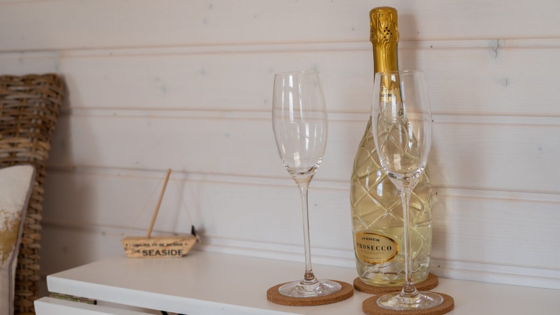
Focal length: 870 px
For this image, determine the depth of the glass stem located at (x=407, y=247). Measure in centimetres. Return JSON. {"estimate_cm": 89.1}
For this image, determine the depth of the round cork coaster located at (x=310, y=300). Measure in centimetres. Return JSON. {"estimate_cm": 93.4}
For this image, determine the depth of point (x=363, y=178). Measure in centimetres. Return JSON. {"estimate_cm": 99.8}
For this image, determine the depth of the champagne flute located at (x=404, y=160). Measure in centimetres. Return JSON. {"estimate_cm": 87.6}
